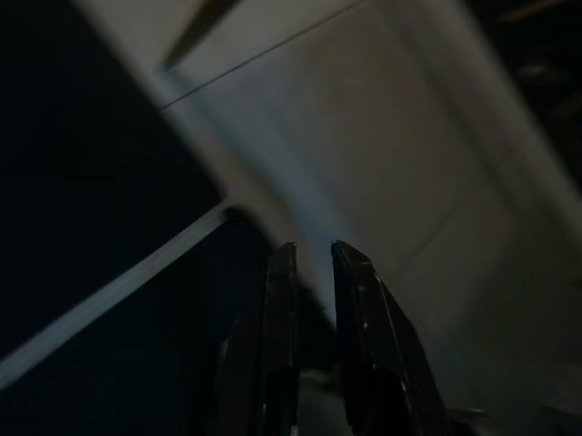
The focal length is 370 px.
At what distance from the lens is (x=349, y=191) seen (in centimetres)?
91.5

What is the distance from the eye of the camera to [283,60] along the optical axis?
35.61 inches

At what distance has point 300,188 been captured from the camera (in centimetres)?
87.1

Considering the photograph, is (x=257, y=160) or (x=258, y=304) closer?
(x=258, y=304)

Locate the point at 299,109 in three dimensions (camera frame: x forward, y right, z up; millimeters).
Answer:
(905, 21, 272)

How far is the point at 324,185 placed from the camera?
2.933 ft

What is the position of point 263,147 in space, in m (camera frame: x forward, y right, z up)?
(0.858, -0.066, 0.167)

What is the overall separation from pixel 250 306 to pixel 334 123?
0.90 meters

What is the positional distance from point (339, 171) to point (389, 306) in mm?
852

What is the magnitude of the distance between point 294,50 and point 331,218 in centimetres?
43.8

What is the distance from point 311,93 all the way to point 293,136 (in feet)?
0.43

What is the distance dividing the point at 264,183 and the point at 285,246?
2.459 ft

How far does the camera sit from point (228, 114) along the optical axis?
0.84 meters

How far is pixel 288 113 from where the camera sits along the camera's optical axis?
893 mm

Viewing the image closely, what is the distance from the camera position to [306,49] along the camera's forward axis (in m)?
0.93

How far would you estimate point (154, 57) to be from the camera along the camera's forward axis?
2.572 feet

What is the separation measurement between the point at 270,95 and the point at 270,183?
0.726 feet

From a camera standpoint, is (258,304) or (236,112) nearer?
(258,304)

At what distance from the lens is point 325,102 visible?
93.1 centimetres

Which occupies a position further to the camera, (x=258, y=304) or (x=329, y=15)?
(x=329, y=15)

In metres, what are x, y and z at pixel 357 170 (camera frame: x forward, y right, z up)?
(0.933, 0.171, 0.124)
